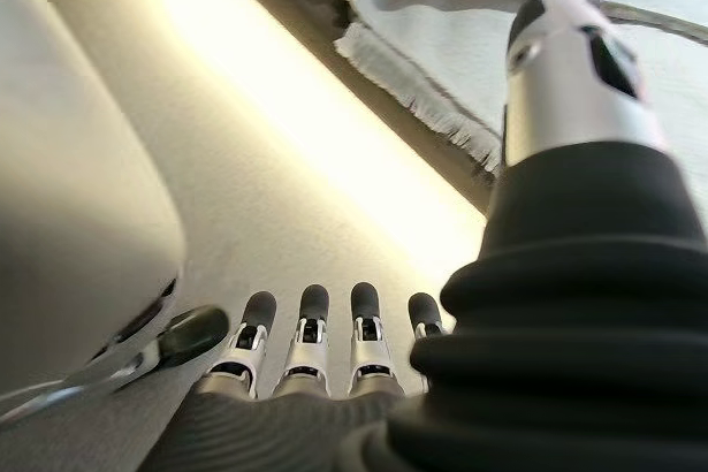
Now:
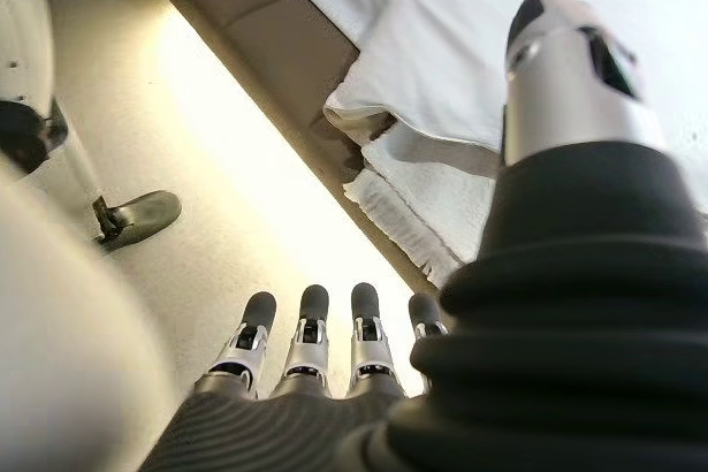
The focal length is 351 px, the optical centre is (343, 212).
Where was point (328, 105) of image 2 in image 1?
out of view
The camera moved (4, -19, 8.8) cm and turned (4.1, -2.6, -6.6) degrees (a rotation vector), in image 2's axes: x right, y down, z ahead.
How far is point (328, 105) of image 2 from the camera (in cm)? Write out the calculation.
Match in image 1: out of view, so can't triangulate
Depth by eye ≈ 43.6 cm
